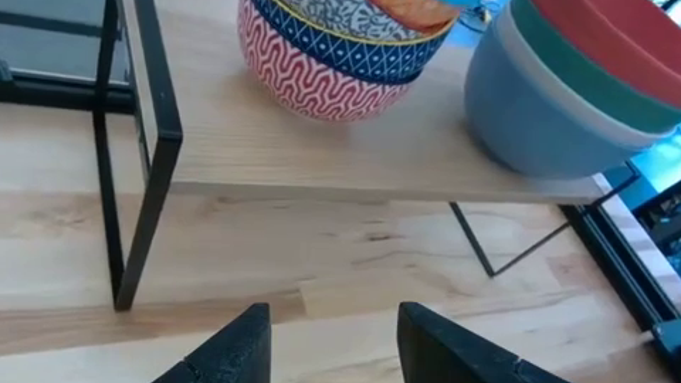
Is the blue bowl at pixel x=534, y=139 neither left of the centre nor in the exact middle of the photo?
1. yes
2. no
1.
Measuring x from the photo's centre, increasing to the right, is the green bowl at pixel x=647, y=114's horizontal error positive or negative?
1. negative
2. positive
2.
To retreat from the blue bowl at pixel x=534, y=139, should a gripper at the image's centre head right or left in the picture?
1. right
2. left
2.
Sorting the image centre and the red bowl at pixel x=660, y=74 by x ascending, which comes first, the object or the centre?
1. the centre
2. the object
1.
